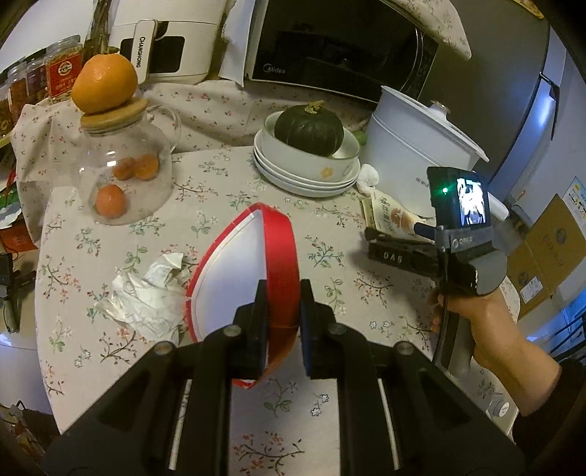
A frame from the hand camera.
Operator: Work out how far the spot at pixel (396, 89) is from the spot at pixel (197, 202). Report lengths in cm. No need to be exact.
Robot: Straight line: 49 centimeters.
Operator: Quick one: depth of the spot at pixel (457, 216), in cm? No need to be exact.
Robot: Looks like 15 centimeters.
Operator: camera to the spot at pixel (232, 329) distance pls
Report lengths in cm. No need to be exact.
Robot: Somewhere near 8 centimeters.
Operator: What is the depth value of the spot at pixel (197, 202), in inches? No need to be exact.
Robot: Approximately 11 inches.
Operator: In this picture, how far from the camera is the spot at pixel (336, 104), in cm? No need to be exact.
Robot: Roughly 44 centimeters.
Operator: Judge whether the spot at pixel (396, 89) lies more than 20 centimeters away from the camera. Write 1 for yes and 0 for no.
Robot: 1
